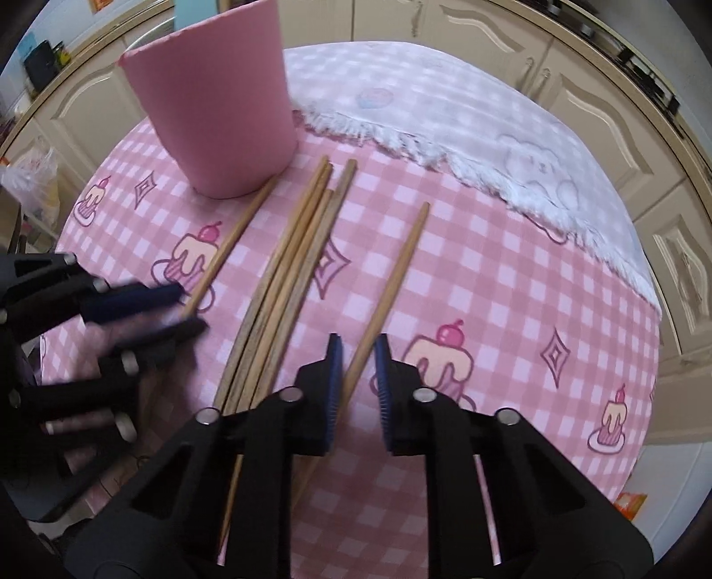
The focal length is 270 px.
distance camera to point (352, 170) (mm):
160
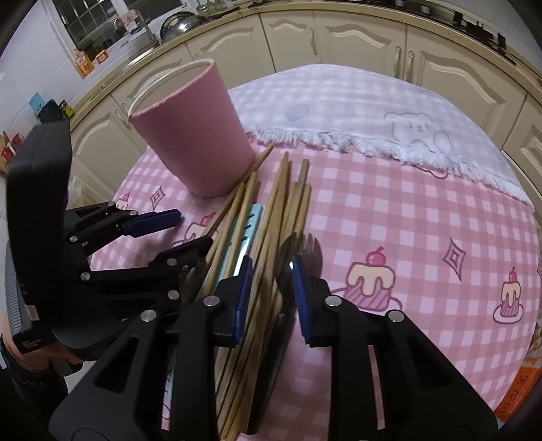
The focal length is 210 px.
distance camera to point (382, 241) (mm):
140
